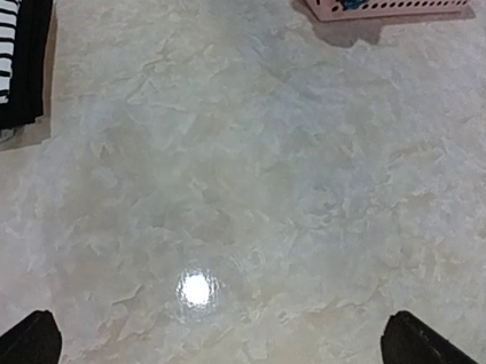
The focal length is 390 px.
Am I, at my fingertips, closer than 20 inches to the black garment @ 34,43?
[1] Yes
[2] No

1

